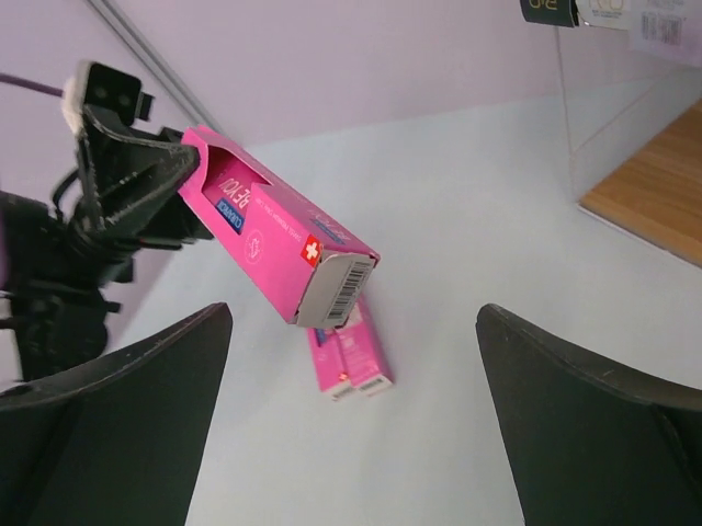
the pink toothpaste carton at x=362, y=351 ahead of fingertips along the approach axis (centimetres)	14.4
